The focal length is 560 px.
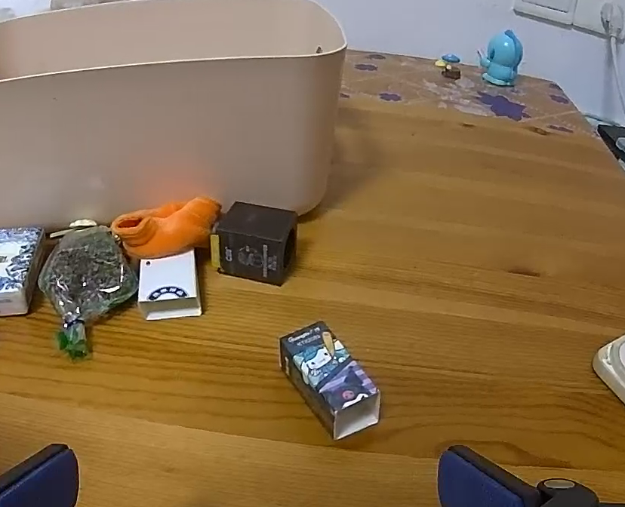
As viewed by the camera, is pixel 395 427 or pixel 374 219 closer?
pixel 395 427

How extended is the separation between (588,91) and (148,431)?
72.9 cm

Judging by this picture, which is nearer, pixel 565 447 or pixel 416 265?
pixel 565 447

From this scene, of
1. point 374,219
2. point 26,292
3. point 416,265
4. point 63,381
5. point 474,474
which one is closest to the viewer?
point 474,474

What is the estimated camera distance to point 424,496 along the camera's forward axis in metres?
0.210

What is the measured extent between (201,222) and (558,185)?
0.301 metres

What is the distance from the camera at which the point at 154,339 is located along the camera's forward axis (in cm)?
27.2

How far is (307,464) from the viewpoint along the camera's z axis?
0.220 m

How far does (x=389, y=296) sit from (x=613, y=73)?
1.971 ft

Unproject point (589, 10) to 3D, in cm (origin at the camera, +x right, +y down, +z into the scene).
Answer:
(36.6, -32.9, 63.2)

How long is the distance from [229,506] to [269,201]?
7.47 inches

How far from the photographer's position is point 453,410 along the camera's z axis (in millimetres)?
247

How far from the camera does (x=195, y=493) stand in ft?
0.673

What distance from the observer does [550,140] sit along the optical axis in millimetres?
521

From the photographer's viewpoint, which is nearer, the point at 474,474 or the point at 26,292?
the point at 474,474

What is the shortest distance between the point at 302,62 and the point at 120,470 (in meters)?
0.218

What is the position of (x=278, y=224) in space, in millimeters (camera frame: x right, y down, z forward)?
(-18, -16, 308)

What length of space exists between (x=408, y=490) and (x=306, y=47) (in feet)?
1.132

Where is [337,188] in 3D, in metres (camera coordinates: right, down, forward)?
(0.018, -0.047, 0.405)

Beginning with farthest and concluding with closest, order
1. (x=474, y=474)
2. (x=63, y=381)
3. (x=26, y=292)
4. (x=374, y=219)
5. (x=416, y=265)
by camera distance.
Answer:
1. (x=374, y=219)
2. (x=416, y=265)
3. (x=26, y=292)
4. (x=63, y=381)
5. (x=474, y=474)

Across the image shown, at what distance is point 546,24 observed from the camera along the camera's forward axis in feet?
2.155

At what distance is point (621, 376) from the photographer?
0.837ft

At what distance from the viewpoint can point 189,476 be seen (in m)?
0.211
